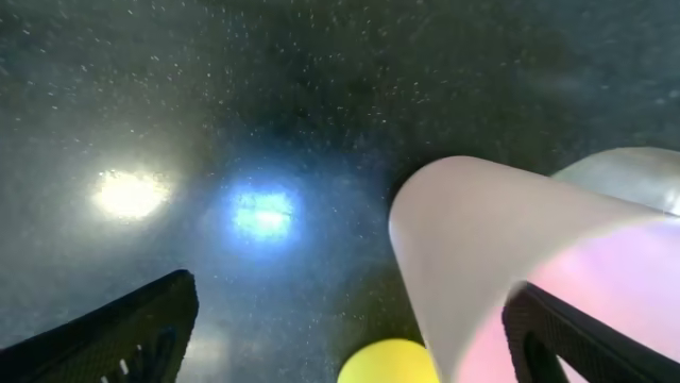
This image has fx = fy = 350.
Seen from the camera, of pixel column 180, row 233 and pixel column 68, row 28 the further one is pixel column 180, row 233.
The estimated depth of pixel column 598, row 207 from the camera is 0.075 m.
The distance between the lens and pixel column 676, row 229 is 0.074 m.
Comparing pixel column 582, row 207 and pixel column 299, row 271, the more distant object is pixel column 299, row 271.
